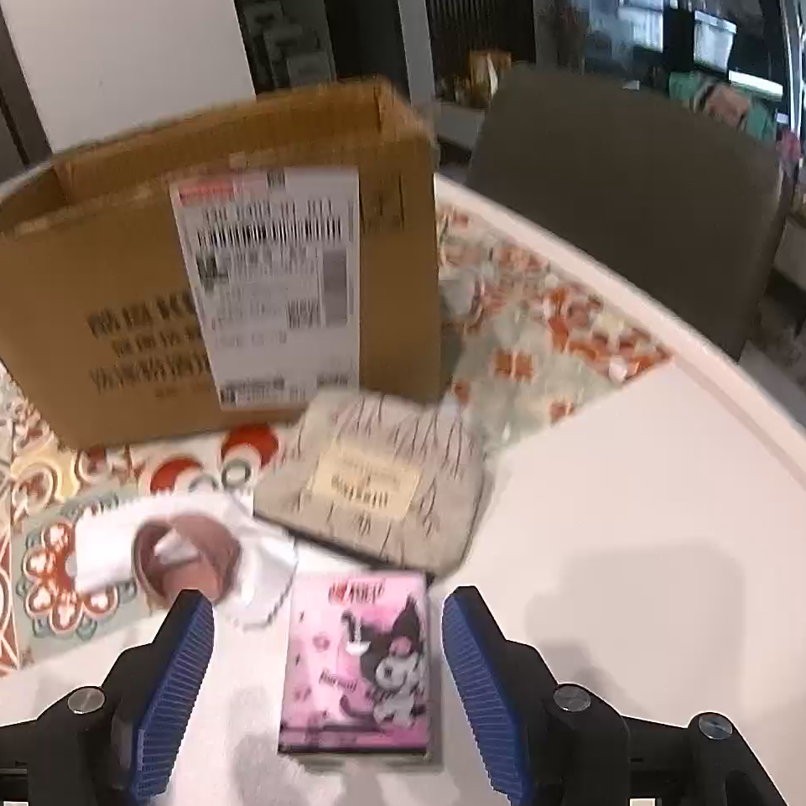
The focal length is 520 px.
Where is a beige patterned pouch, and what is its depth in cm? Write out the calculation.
Pixel: (377, 486)
Opposite edges: (285, 435), (481, 517)
Size in the image = √((481 − 285)² + (517 − 435)²) = 212 px
Physical size ≈ 9.9 cm
Distance = focal length × physical size / size in the image = 520 × 9.9 / 212 = 24.3 cm
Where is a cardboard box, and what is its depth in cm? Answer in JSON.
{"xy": [191, 288], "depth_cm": 21.0}
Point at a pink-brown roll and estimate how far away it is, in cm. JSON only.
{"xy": [184, 547], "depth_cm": 23.0}
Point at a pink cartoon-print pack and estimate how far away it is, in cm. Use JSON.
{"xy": [361, 660], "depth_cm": 17.1}
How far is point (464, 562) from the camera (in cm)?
21.8
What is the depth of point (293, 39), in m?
2.66
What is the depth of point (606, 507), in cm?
22.2
